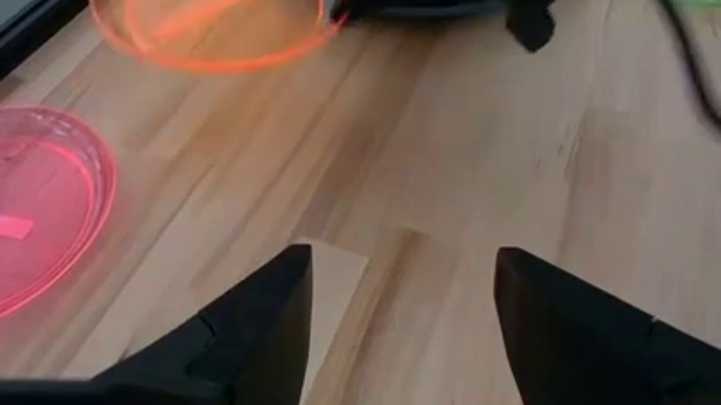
**Question:** Please tell me whether the point at (401, 337) or the point at (99, 44) is farther from the camera.
**Answer:** the point at (99, 44)

**Question:** How much distance separates the camera from the point at (515, 9)? In inches, please. A rough figure will do.
**Answer:** approximately 12 in

**Question:** How far away from the viewer does the point at (684, 323) sit? In inches, please. A rough figure will do.
**Answer:** approximately 11 in

**Question:** Work out how far the point at (448, 243) is from the camera's viewpoint. In inches, please. A rough figure will do.
**Answer:** approximately 12 in

**Question:** If I'm looking through this camera, how far away is the point at (683, 250)? In inches, please. A rough figure will do.
**Answer:** approximately 12 in

**Question:** please estimate depth for the point at (94, 78)
In inches, please. A rough figure will do.
**Answer:** approximately 16 in

